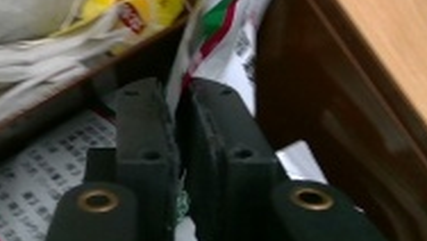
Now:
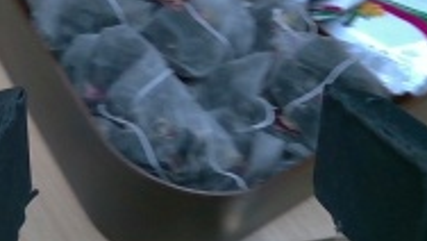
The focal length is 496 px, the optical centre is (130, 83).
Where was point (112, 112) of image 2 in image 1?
out of view
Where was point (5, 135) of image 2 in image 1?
on the gripper
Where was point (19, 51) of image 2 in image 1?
out of view
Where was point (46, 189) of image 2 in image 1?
out of view
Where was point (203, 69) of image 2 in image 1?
out of view
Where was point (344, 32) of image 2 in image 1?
out of view
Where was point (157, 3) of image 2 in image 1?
out of view
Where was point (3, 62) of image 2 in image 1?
out of view
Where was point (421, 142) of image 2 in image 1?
on the gripper
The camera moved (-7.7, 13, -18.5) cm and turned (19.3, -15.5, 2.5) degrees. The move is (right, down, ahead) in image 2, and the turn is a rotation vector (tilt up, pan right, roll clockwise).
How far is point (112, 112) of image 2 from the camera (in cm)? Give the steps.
In image 1: out of view, so can't triangulate
Estimated depth ≈ 18.6 cm
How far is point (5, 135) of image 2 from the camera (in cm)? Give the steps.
In image 1: it moves with the camera, so can't triangulate
Estimated depth ≈ 8.3 cm
